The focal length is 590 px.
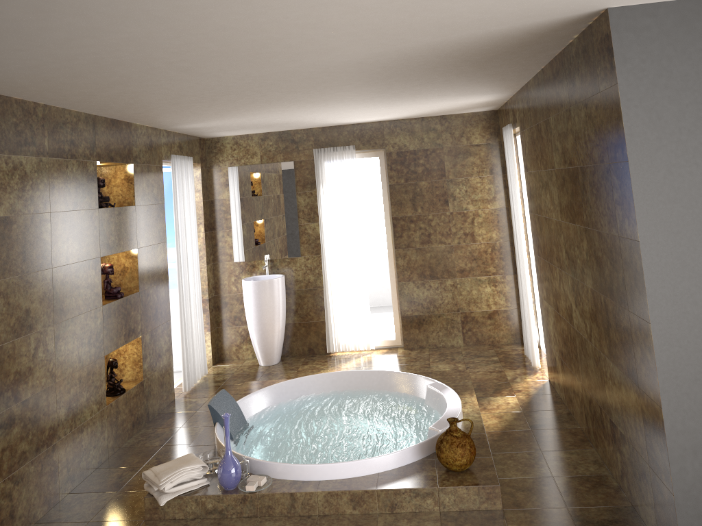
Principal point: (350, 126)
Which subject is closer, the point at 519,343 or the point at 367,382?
the point at 367,382

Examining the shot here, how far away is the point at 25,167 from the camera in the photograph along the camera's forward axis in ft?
12.0

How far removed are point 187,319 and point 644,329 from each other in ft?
14.2

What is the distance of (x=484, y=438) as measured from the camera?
148 inches

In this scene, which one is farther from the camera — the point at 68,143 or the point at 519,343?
the point at 519,343

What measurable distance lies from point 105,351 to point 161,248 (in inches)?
47.7

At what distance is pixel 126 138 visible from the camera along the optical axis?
4.98 meters

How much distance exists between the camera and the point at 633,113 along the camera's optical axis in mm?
2688

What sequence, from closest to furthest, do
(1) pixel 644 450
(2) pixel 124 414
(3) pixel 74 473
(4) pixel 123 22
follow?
(4) pixel 123 22
(1) pixel 644 450
(3) pixel 74 473
(2) pixel 124 414

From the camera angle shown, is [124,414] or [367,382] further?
[367,382]

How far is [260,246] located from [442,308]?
2.12 metres

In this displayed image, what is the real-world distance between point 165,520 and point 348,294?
3.35 meters

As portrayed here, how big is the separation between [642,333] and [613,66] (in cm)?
124

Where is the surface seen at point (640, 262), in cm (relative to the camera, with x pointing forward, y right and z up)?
(264, 129, -61)

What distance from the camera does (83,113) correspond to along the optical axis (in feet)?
14.3

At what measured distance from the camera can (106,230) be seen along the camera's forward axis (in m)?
4.53

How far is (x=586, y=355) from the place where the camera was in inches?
147

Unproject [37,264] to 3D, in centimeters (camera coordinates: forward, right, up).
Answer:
(368, -195, -86)

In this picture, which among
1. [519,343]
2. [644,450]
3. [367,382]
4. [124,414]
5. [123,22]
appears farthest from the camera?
[519,343]

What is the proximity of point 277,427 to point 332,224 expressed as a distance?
98.9 inches

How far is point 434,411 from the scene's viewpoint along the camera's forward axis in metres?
4.40

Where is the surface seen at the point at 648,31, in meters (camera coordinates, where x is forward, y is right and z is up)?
(2.71, 1.36, 0.44)

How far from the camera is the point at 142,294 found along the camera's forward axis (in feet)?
16.4
